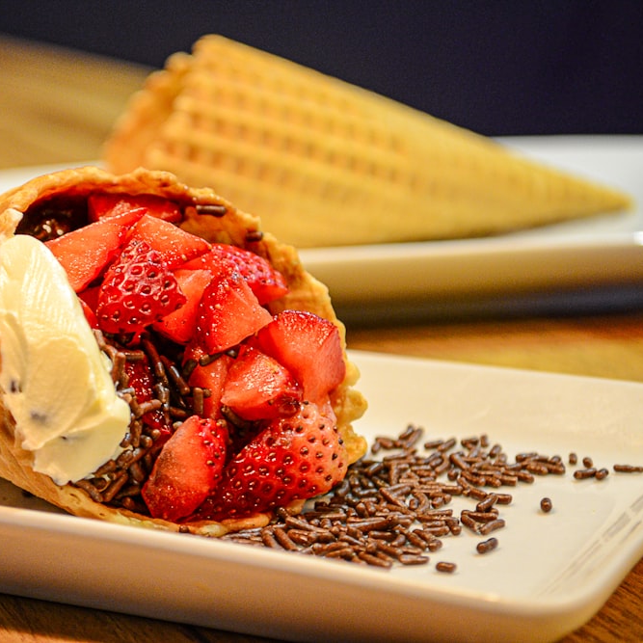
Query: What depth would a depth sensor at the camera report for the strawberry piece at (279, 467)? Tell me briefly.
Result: Estimated at 302 millimetres.
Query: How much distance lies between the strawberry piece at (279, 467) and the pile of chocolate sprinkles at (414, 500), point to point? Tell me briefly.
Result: Roughly 31 millimetres.
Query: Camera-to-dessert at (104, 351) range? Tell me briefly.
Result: I'd say 293 millimetres.
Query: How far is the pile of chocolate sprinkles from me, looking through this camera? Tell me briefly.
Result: 309 millimetres, roughly.
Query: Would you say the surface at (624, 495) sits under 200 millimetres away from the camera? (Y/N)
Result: N
